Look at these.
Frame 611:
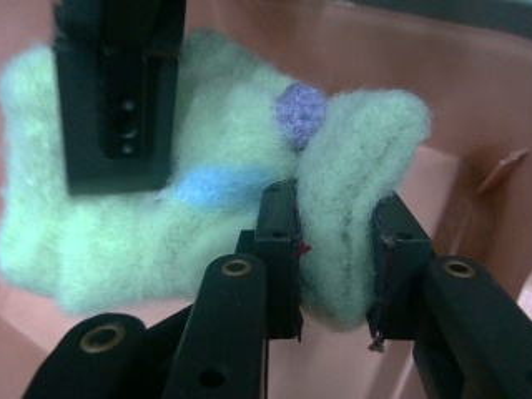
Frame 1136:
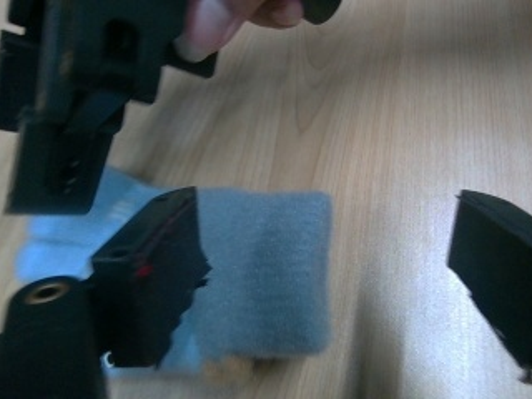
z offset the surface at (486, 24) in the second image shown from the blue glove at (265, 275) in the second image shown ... 7.6 centimetres
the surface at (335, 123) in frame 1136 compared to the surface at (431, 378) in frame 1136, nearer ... the surface at (431, 378) in frame 1136
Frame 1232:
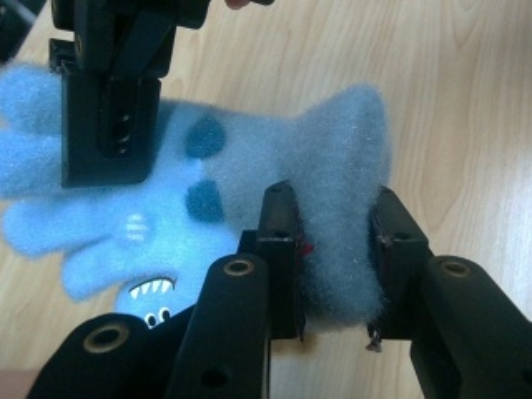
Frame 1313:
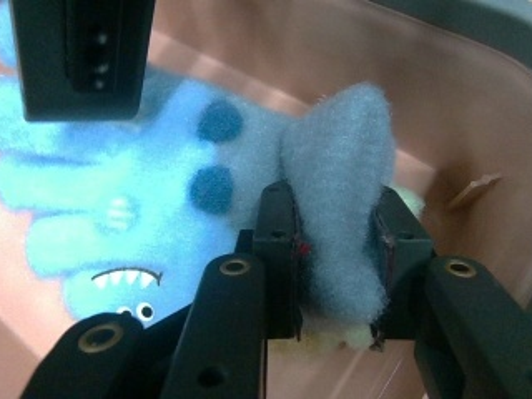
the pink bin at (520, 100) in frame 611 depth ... 10.2 centimetres
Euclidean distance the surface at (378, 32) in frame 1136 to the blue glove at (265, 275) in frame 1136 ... 17.0 centimetres
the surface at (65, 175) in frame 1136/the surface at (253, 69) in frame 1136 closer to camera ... the surface at (65, 175) in frame 1136
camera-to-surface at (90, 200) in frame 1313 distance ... 12.8 centimetres
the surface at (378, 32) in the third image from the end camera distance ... 21.6 centimetres
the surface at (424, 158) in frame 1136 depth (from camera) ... 16.9 centimetres
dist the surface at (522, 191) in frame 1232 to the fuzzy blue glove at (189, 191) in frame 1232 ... 18.0 centimetres
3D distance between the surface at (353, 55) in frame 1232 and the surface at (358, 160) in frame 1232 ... 20.4 centimetres
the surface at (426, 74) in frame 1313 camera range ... 10.4 centimetres
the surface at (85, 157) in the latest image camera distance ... 12.6 centimetres
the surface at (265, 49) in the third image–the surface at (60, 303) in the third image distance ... 25.3 centimetres
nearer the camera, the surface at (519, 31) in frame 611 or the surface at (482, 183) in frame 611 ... the surface at (519, 31) in frame 611
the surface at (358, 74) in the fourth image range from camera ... 12.8 centimetres
